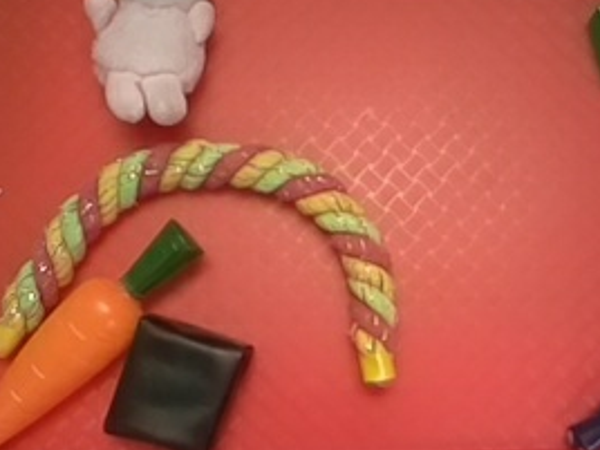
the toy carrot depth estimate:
28 centimetres
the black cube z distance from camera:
28 centimetres
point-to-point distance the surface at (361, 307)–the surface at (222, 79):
11 centimetres
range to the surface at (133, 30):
29 centimetres
